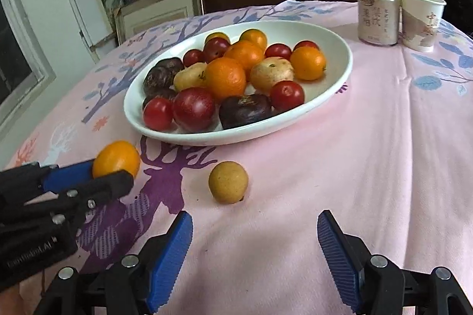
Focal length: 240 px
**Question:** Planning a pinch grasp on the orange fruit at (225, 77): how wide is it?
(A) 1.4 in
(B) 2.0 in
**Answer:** (A)

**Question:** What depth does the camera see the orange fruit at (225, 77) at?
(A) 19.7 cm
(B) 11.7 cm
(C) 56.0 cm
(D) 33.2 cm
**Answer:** (A)

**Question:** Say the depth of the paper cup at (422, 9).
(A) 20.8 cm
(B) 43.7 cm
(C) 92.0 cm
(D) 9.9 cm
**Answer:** (A)

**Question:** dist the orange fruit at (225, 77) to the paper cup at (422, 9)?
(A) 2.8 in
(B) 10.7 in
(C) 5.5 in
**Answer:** (B)

